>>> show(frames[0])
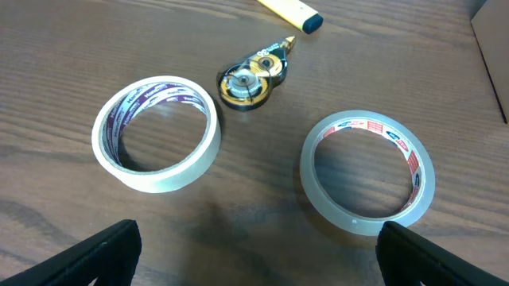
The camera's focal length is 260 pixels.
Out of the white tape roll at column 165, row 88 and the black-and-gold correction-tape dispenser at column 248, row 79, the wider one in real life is the white tape roll.
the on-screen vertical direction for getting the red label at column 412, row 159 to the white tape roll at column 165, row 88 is up
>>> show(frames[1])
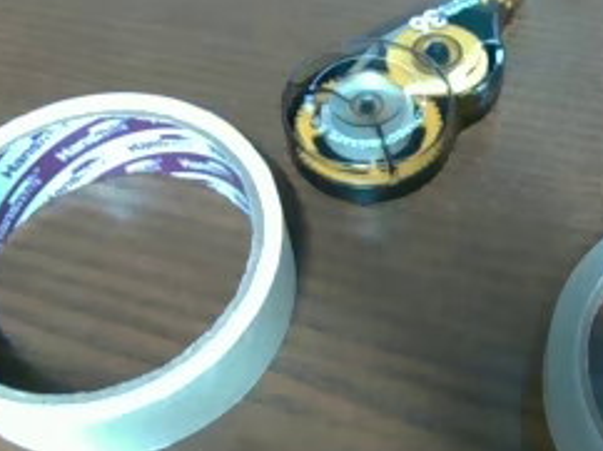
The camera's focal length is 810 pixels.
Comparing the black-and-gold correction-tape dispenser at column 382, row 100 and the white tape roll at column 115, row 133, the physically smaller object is the black-and-gold correction-tape dispenser.
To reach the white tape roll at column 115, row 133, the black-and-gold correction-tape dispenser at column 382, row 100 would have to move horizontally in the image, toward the left.
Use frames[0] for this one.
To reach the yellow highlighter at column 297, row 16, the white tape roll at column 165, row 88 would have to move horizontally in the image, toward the right.
